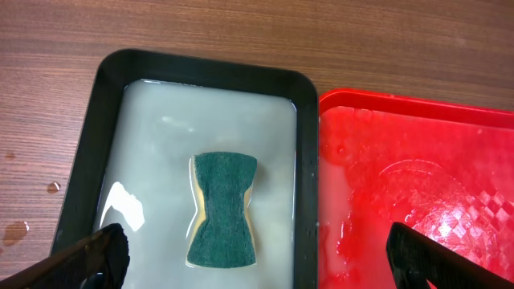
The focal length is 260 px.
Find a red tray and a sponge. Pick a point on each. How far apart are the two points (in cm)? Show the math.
Red tray: at (416, 156), depth: about 27.5 cm
Sponge: at (222, 247), depth: about 19.6 cm
Offset across the image: about 20.6 cm
Depth offset = 27.5 - 19.6 = 7.9 cm
Distance = sqrt(offset across the image^2 + depth offset^2) = sqrt(20.6^2 + 7.9^2) = 22.1 cm
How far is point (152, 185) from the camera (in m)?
0.230
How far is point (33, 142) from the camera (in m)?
0.228
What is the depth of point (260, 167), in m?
0.248
